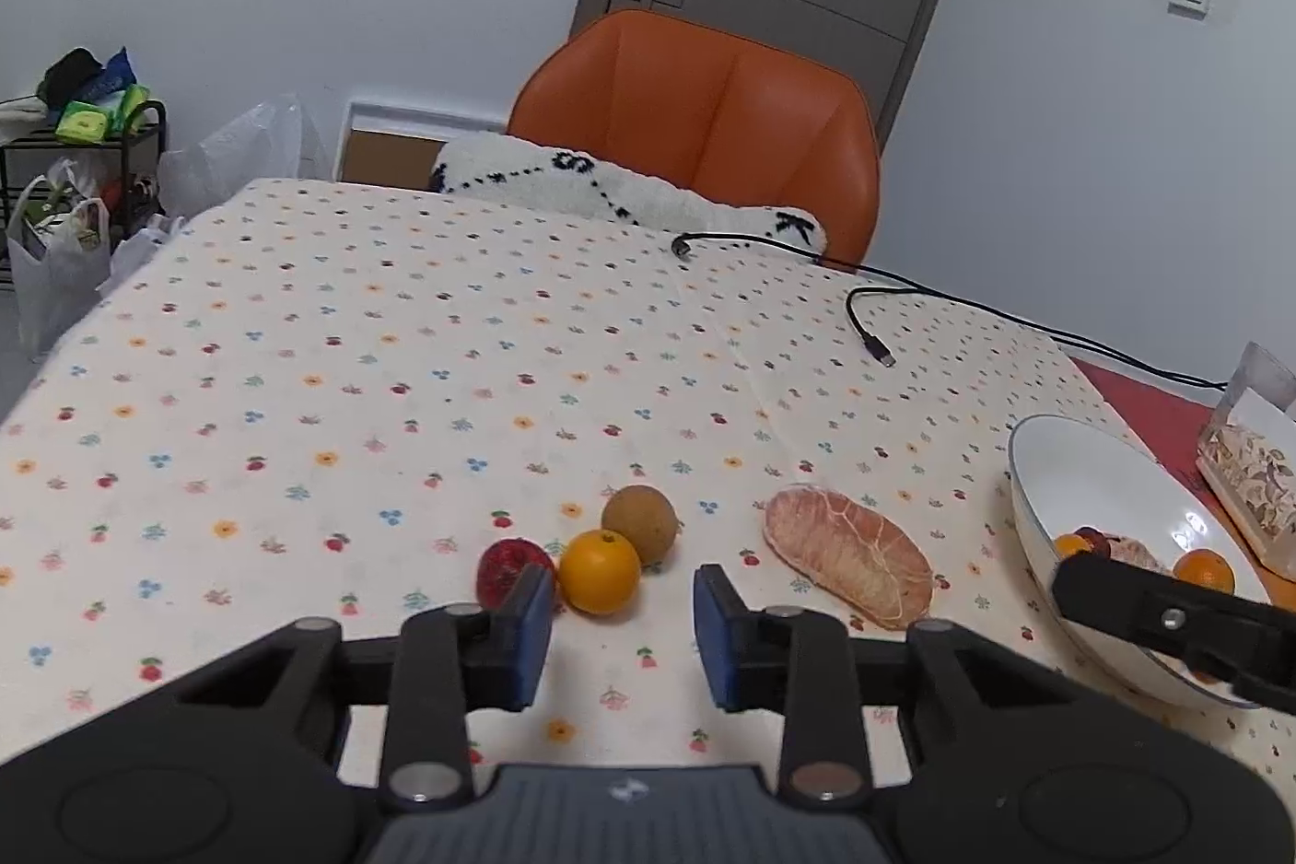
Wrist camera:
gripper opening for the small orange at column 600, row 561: 2.4 cm
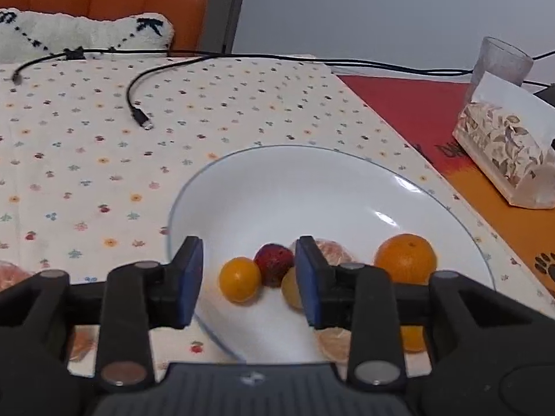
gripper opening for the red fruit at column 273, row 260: 2.0 cm
